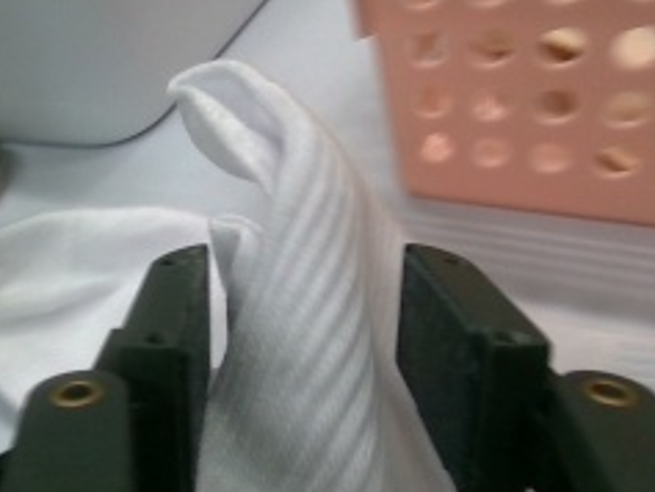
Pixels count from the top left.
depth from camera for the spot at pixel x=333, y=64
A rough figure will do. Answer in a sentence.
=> The depth is 0.26 m.
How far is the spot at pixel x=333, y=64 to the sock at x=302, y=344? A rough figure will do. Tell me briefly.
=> Around 0.19 m, point to point.
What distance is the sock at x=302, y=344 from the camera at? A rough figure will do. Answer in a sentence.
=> The depth is 0.10 m.
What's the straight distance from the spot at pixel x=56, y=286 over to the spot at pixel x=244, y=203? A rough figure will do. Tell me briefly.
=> Somewhere around 0.07 m.
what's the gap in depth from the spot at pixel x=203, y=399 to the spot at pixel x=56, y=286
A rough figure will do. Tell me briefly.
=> Around 0.09 m, I think.
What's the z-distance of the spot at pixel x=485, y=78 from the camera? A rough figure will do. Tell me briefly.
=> Roughly 0.15 m from the viewpoint.
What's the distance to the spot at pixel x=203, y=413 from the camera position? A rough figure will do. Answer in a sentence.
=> The spot at pixel x=203, y=413 sits about 0.09 m away.
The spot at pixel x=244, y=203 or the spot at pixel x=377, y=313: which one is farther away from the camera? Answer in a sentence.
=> The more distant is the spot at pixel x=244, y=203.
